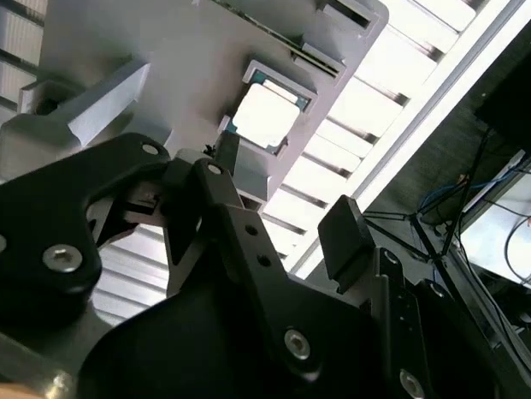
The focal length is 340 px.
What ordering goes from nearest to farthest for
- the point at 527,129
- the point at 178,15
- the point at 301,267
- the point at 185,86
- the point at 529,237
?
the point at 178,15 < the point at 185,86 < the point at 301,267 < the point at 527,129 < the point at 529,237

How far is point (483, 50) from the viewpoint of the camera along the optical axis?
0.840 feet

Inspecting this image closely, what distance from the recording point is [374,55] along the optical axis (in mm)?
259

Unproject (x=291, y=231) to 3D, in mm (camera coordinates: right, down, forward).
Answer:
(28, 34, 360)

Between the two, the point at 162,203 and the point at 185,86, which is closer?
the point at 162,203

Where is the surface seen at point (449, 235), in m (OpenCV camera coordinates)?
(0.572, 0.113, 1.054)

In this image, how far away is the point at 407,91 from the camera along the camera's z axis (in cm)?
27.5

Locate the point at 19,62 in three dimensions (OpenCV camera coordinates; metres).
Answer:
(-0.195, -0.109, 0.265)

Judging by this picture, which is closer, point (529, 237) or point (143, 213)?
point (143, 213)

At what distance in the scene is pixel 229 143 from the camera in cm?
13.8

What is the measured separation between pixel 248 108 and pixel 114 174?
186 mm

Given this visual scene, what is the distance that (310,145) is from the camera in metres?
0.302

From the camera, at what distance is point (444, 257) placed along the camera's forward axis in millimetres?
1044

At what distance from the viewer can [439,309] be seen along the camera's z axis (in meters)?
0.101

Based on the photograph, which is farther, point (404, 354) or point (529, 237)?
point (529, 237)

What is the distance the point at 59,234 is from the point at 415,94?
28.2 cm

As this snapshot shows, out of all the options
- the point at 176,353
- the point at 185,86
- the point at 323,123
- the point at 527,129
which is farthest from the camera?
the point at 527,129

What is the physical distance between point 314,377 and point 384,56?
258 millimetres

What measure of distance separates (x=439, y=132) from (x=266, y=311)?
1302 millimetres

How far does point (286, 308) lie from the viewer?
0.070 metres

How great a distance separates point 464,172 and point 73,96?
135.9 centimetres

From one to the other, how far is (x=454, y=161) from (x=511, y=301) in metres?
0.855

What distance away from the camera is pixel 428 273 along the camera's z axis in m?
1.591
